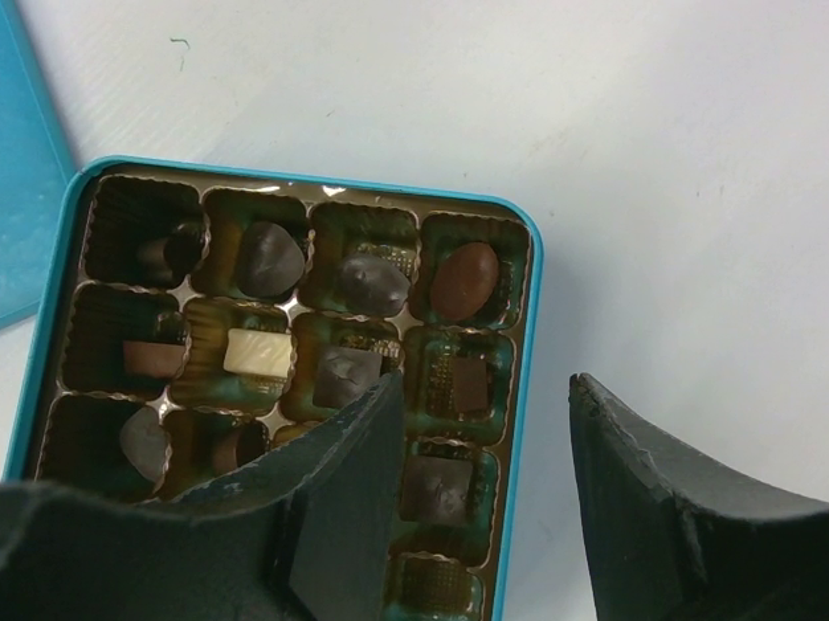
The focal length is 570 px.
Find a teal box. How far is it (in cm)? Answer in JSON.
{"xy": [160, 217], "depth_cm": 23.9}
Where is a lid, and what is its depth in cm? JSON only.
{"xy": [4, 171], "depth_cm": 27.6}
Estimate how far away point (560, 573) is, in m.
0.250
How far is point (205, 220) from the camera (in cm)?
22.5
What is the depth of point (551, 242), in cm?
26.7
